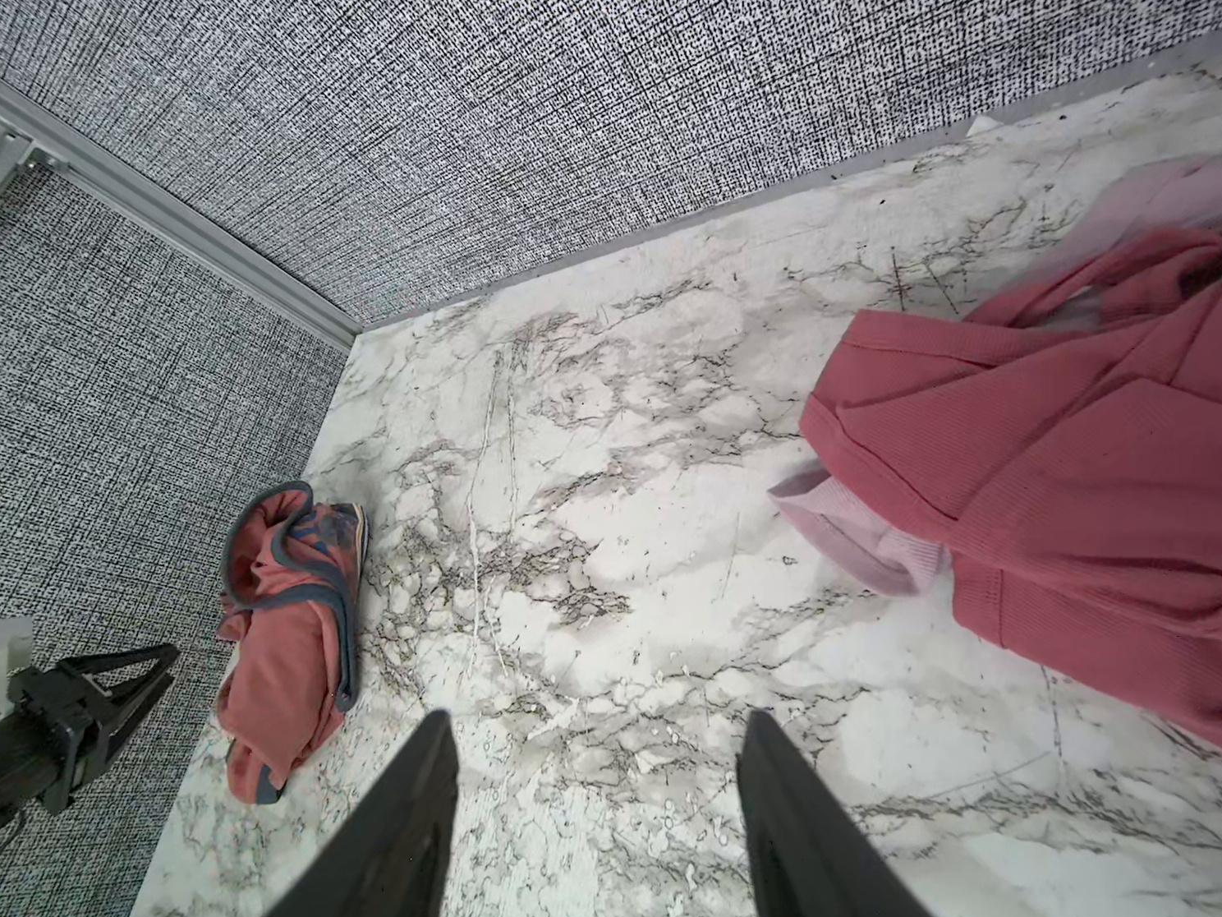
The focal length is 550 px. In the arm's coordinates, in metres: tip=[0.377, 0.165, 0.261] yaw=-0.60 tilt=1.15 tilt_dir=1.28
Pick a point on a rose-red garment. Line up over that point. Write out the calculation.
Rose-red garment: at (1151, 473)
Where the gripper would land: (880, 789)
Gap right in the picture ≈ 0.127 m
Gap up in the picture ≈ 0.082 m
Picture right, in the arm's axes = (cos(yaw), sin(yaw)) = (cos(-0.60), sin(-0.60)) = (0.825, -0.565)
Picture up, in the arm's axes = (-sin(yaw), cos(yaw)) = (0.565, 0.825)
Move = gap right * picture right + gap up * picture up = 0.127 * (0.825, -0.565) + 0.082 * (0.565, 0.825) = (0.151, -0.004) m
Target = tip + move = (0.377, 0.165) + (0.151, -0.004) = (0.528, 0.161) m
Length of the move = sqrt(0.151^2 + (-0.004)^2) = 0.151 m
Lined up to begin with (within 0.02 m)? 0.151 >= 0.02, so no
